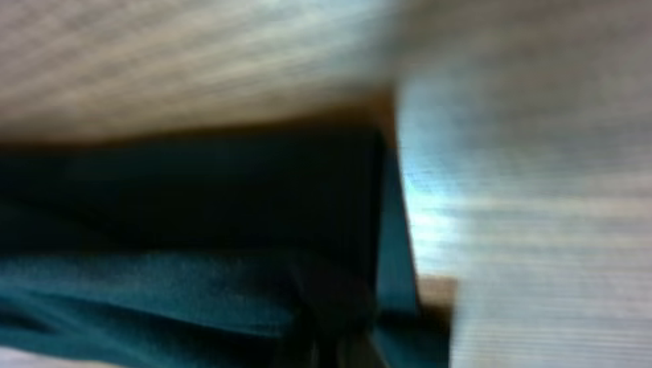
Checking: how far is the spot at (591, 125) from my camera right now? A rough figure will do. Answer: 0.13 meters.
Depth order question: does the spot at (230, 17) come after the spot at (409, 228) going away from the camera? Answer: No.
the camera and the spot at (113, 326) less than 0.4 meters apart? Answer: Yes.
Camera distance of the spot at (101, 107)? A rough figure will do. Answer: 0.18 meters.
Please compute the straight-line distance between the spot at (622, 203) and the spot at (409, 228). A rough figure will do. Answer: 0.07 meters.
Where along the depth axis is the spot at (245, 44), counting from the camera? A rough figure will do. Answer: 0.14 meters.
